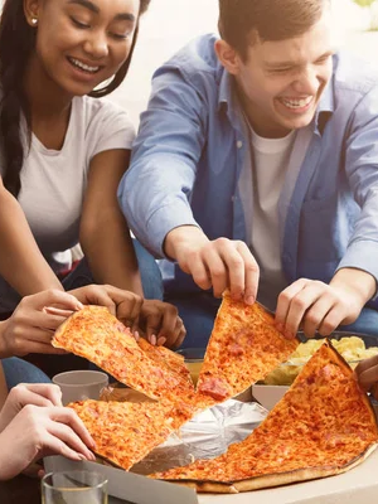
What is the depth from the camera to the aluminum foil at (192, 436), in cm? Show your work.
Edge pixels: (147, 475), (255, 402)
Physical size parallel to the image plane ≈ 17.8 cm
Apparent size = √((255 - 147)² + (475 - 402)²) = 130 px
Focal length ≈ 1680 px
Depth = focal length · physical size / apparent size = 1680 · 17.8 / 130 = 230.0 cm
